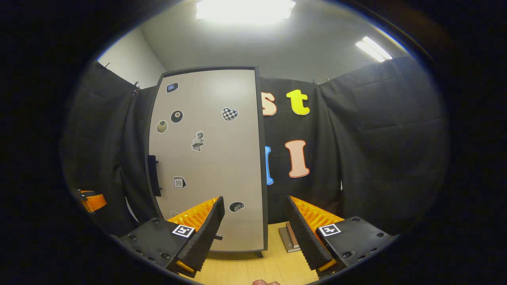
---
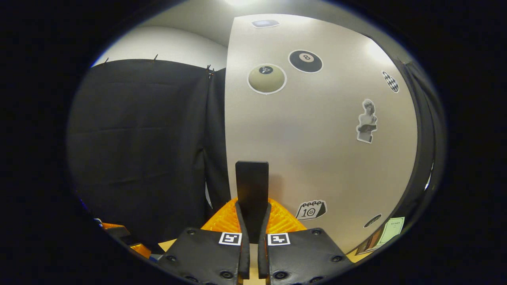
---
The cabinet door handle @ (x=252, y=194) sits 0.122 meters from the camera.
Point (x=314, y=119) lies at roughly 0.143 meters from the camera.
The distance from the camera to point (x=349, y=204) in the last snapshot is 0.136 meters.
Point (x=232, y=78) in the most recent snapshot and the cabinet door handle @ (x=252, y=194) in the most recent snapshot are 0.177 meters apart.
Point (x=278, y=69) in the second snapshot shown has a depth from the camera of 0.146 meters.
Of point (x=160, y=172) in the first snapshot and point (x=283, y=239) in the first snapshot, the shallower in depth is point (x=160, y=172) in the first snapshot.
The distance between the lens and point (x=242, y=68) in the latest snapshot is 0.155 meters.
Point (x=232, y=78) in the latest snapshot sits 0.159 meters from the camera.
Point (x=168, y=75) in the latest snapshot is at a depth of 0.488 meters.
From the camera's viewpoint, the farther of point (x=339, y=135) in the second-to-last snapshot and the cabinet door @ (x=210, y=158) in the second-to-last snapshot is point (x=339, y=135) in the second-to-last snapshot.
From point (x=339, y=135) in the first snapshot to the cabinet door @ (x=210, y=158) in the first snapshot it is 0.937 meters.
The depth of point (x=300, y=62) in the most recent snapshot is 0.138 meters.
